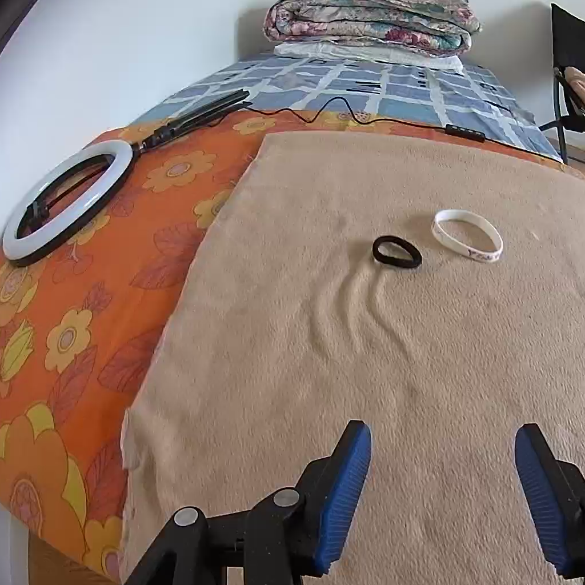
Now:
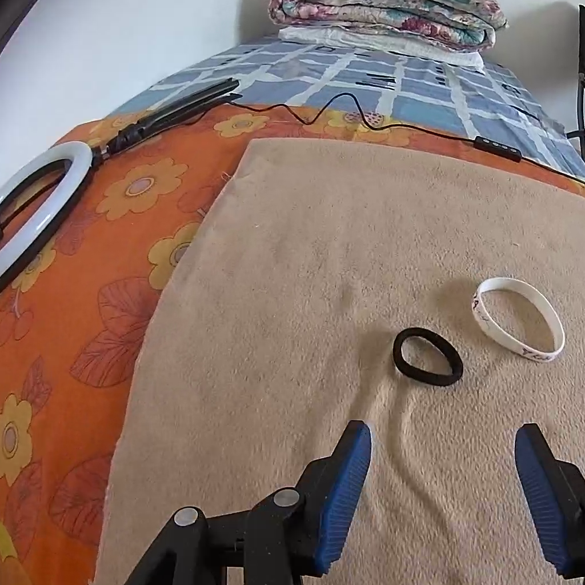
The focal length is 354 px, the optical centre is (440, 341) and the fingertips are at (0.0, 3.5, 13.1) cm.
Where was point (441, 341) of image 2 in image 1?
[407, 245]
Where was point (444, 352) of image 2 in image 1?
[409, 251]
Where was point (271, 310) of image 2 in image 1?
[289, 231]
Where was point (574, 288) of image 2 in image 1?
[519, 221]
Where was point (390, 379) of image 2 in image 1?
[370, 265]
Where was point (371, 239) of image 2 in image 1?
[359, 191]
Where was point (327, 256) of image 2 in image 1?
[328, 201]
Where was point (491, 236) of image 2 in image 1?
[451, 188]
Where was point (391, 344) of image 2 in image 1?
[371, 247]
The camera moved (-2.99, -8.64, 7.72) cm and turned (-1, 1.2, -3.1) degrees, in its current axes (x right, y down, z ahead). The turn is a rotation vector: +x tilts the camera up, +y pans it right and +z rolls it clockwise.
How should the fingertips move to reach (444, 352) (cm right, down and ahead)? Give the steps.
Match in image 1: (409, 251)
Lens distortion: small
Without the rotation = (409, 251) rotated by (1, -1.2, 3.1) degrees = (406, 242)
Parallax in y = 242 − 352 = -110 px
Pixels from centre = 242 − 341 = -99 px
Depth = (focal length × move down − pixels from centre × move ahead) / parallax = (354 × (-8.64) − (-99) × 7.72) / (-110) = (-3058.56 − (-764.28)) / (-110) = -2294.28 / (-110) = 20.9 cm
Right of the camera = (x − centre x) × depth / focal length = (444 − 440) × 20.9 / 354 = 0.2 cm
Down from the camera = (y − centre y) × depth / focal length = (352 − 341) × 20.9 / 354 = 0.6 cm
From the fingertips = (right, down, depth) − fingertips = (0.2, 0.6, 20.9) − (0.0, 3.5, 13.1) = (0.2, -2.9, 7.8) cm
If I closed now, would that point be between the fingertips? no
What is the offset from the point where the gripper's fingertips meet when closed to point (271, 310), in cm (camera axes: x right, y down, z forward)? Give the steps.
Match in image 1: (289, 231)
Lens distortion: too large to triangulate
Estimated depth ≈ 18.8 cm
Right of the camera ≈ -9.9 cm
Down from the camera ≈ -1.8 cm
From the fingertips = (right, down, depth) − fingertips = (-9.9, -1.8, 18.8) − (0.0, 3.5, 13.1) = (-9.9, -5.3, 5.7) cm
If I closed now, would that point be between the fingertips? no
